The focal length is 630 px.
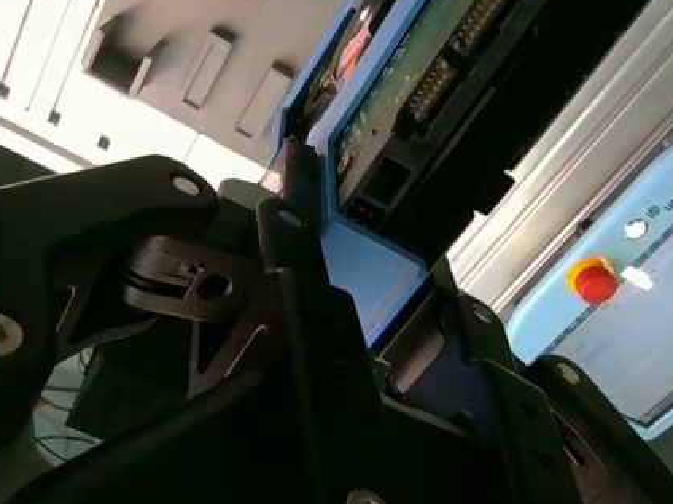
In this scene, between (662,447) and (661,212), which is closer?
(661,212)

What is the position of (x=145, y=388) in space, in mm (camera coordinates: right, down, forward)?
(-374, 268, 1217)

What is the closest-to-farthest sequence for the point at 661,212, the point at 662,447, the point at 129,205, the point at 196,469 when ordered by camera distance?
the point at 196,469 → the point at 129,205 → the point at 661,212 → the point at 662,447

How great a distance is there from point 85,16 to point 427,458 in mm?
433

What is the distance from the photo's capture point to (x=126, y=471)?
65 millimetres

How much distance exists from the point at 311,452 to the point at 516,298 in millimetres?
512

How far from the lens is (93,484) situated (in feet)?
0.203

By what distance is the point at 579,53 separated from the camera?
12.1cm

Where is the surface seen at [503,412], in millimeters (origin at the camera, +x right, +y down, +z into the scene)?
(26, 25, 98)

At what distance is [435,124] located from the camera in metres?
0.129

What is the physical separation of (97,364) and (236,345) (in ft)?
3.977

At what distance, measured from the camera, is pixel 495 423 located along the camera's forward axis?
9.6cm

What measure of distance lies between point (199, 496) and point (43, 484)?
16 mm

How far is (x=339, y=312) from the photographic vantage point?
0.319 ft

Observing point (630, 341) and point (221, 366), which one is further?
point (630, 341)

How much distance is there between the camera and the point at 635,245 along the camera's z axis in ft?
1.609

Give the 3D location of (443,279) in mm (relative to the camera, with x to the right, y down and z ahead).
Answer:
(24, 6, 142)

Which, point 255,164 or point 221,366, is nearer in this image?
point 221,366

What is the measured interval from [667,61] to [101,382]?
3.605 ft

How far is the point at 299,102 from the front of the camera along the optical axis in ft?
0.758

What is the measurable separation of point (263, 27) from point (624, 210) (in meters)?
0.292

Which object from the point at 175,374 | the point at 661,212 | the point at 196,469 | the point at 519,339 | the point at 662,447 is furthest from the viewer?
the point at 662,447

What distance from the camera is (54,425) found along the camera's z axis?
5.092 feet
